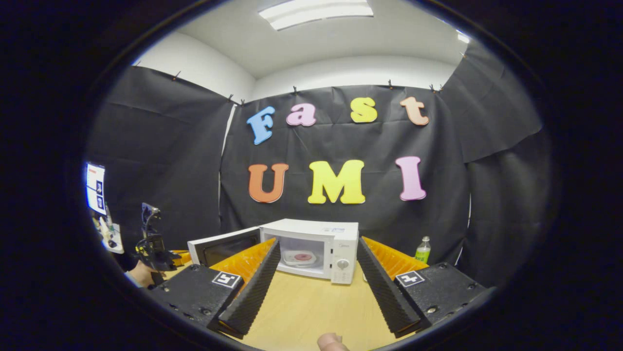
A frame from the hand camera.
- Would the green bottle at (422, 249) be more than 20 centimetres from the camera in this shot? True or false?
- true
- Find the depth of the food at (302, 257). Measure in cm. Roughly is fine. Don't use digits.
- sixty-four centimetres
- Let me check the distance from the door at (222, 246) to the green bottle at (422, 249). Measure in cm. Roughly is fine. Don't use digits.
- seventy-one centimetres
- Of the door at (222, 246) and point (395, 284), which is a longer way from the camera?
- the door at (222, 246)
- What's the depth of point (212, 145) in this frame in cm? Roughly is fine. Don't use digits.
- one hundred four centimetres
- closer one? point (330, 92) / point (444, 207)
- point (444, 207)
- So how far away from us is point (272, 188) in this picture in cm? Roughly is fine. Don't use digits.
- one hundred one centimetres
